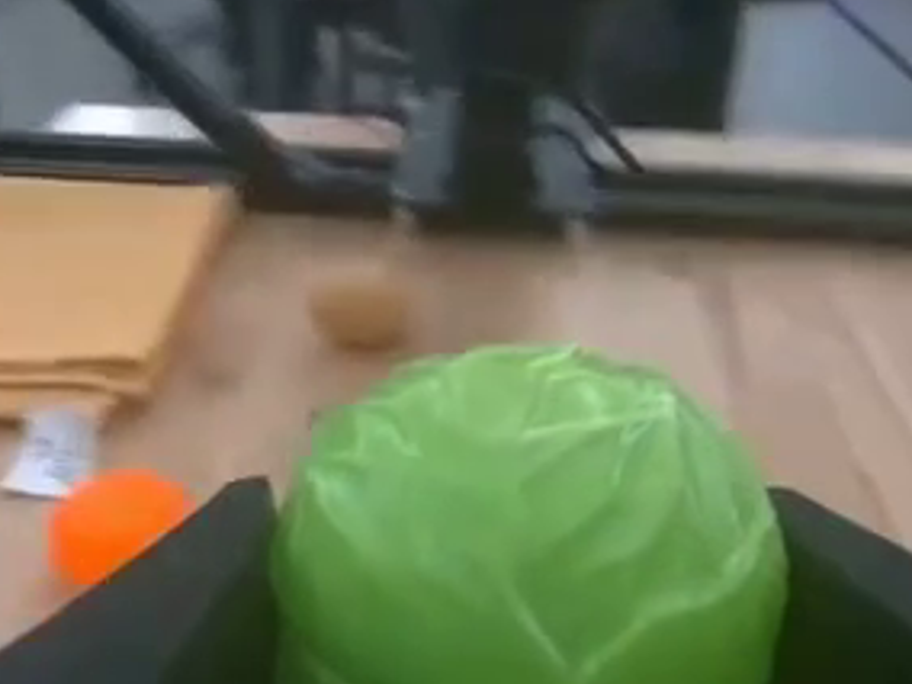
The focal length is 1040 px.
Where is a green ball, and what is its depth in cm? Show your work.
Position in the image: (531, 547)
Endpoints: (287, 631), (775, 631)
Apparent span = 775 - 287 = 488 px
Real span: about 4.3 cm
Depth = focal length * real span / apparent span = 1040 * 4.3 / 488 = 9.2 cm
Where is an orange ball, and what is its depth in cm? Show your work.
Position in the image: (117, 515)
Endpoints: (52, 562), (163, 479)
Apparent span = sqrt((163 - 52)^2 + (562 - 479)^2) = 139 px
Real span: about 4.8 cm
Depth = focal length * real span / apparent span = 1040 * 4.8 / 139 = 35.9 cm
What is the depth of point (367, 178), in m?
0.664
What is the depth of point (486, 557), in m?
0.084
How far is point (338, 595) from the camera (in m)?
0.088
